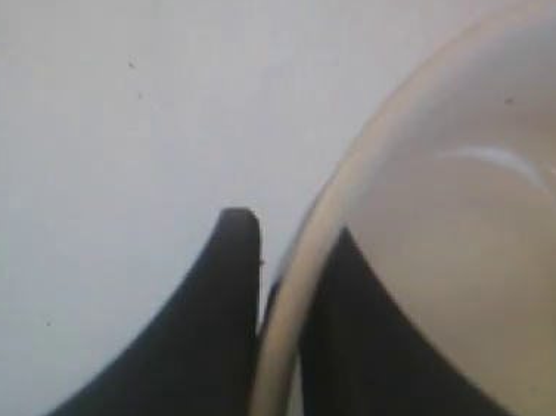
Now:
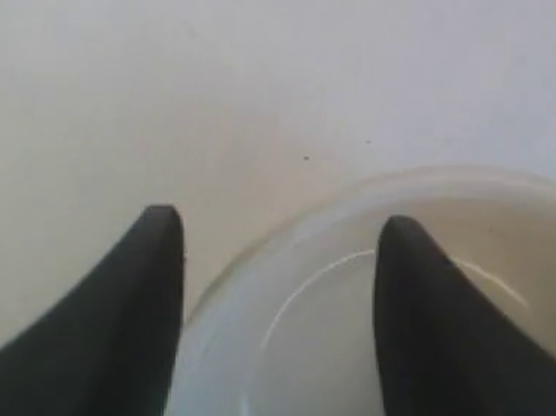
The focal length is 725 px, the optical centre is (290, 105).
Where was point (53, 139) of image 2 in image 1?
[200, 186]
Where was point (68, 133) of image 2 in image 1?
[212, 186]
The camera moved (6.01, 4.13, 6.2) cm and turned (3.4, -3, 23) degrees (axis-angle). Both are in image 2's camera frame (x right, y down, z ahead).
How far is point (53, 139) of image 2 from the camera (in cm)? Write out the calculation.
Same point in image 1: (200, 186)
Lens distortion: small
Corrected for the turn = (200, 186) rotated by (-3.4, 3, -23) degrees = (284, 250)
Disparity in x = 284 - 53 = 231 px
Pixels from centre = 284 - 290 = -6 px
Depth = (focal length * move right - pixels from centre * move ahead) / disparity = (725 * 6.01 - (-6) * 6.2) / 231 = (4357.25 - (-37.2)) / 231 = 4394.45 / 231 = 19.0 cm
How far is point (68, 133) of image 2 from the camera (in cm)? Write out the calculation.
Same point in image 1: (212, 186)
Lens distortion: small
Corrected for the turn = (212, 186) rotated by (-3.4, 3, -23) degrees = (295, 245)
Disparity in x = 295 - 68 = 227 px
Pixels from centre = 295 - 290 = 5 px
Depth = (focal length * move right - pixels from centre * move ahead) / disparity = (725 * 6.01 - 5 * 6.2) / 227 = (4357.25 - 31) / 227 = 4326.25 / 227 = 19.1 cm
